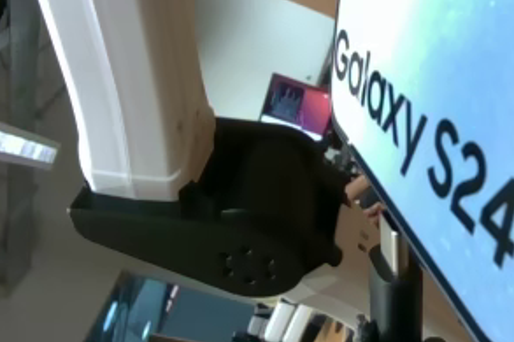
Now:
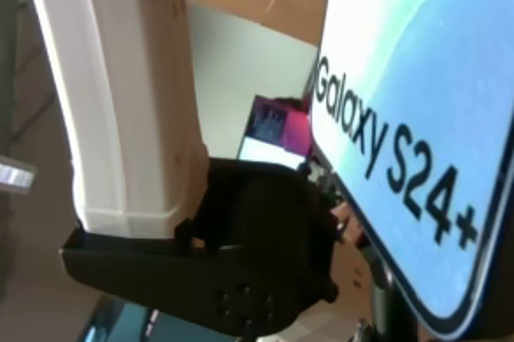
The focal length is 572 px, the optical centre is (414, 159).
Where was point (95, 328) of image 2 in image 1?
[117, 303]
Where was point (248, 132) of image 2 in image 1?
[265, 110]
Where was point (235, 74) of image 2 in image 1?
[253, 52]
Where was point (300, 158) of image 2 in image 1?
[317, 136]
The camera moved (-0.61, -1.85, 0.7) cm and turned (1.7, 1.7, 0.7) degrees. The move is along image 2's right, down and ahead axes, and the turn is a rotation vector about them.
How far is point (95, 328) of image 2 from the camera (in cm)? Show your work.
Same point in image 1: (117, 303)
Lens distortion: small
Corrected for the turn = (117, 303) rotated by (-1.7, -1.7, -0.7) degrees = (95, 328)
Parallax in x = 95 − 95 = 0 px, too small to triangulate
Estimated depth ≈ 403.7 cm
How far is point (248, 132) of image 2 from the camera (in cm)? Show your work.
Same point in image 1: (265, 110)
Lens distortion: small
Corrected for the turn = (265, 110) rotated by (-1.7, -1.7, -0.7) degrees = (247, 129)
Parallax in y = 129 − 132 = -3 px, too small to triangulate
Estimated depth ≈ 305.3 cm
